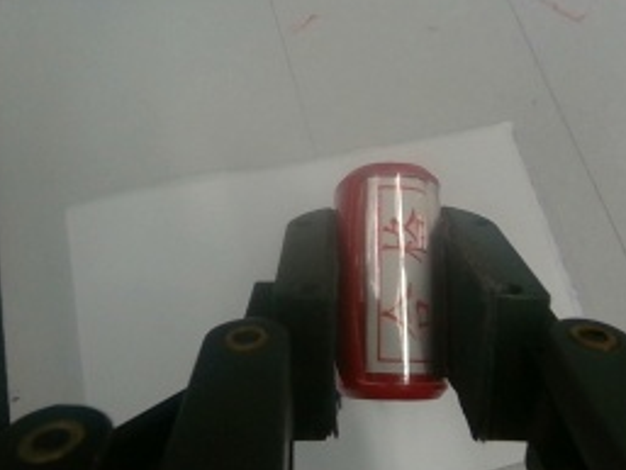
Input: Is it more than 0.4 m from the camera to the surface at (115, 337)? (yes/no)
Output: no
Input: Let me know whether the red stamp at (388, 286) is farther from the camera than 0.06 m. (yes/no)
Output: yes
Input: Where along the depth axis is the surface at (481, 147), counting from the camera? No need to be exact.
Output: Around 0.18 m.
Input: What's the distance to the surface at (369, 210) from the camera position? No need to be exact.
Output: About 0.10 m.
